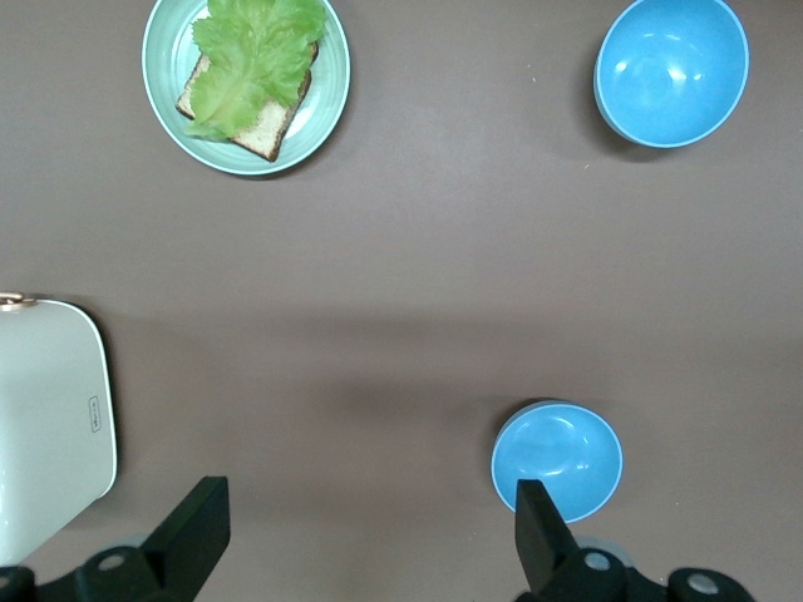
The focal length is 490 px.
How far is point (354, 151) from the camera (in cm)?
50.0
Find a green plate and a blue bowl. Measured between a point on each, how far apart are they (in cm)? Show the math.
Green plate: pixel (171, 53), depth ≈ 47.7 cm
Blue bowl: pixel (553, 442), depth ≈ 54.0 cm
Difference across the image ≈ 56.5 cm
Depth difference = 54.0 − 47.7 = 6.3 cm
Total distance = √(difference across the image² + depth difference²) = √(56.5² + 6.3²) = 56.9 cm
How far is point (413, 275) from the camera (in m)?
0.52
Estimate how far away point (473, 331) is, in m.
0.53
